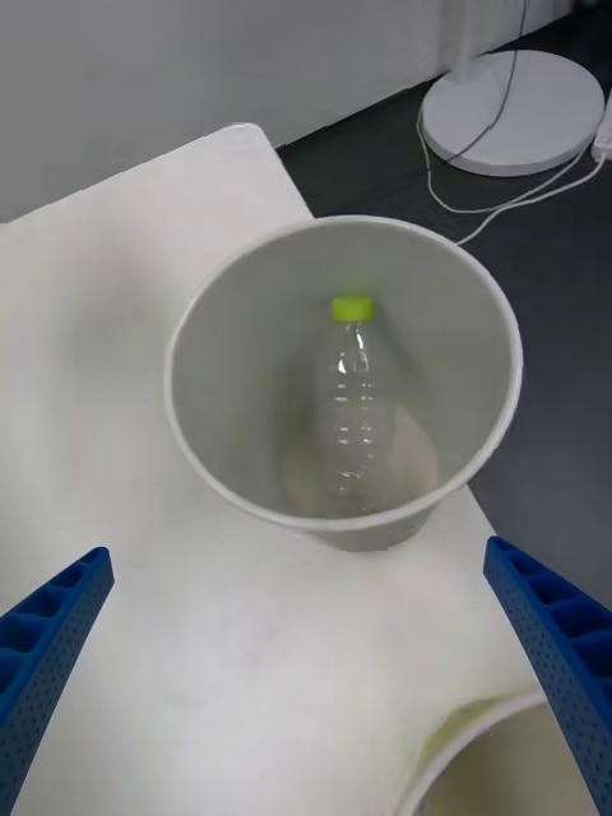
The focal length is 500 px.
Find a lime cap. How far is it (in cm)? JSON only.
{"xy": [343, 310], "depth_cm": 36.7}
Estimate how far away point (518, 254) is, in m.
1.454
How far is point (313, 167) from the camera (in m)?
1.764
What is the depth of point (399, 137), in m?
1.759
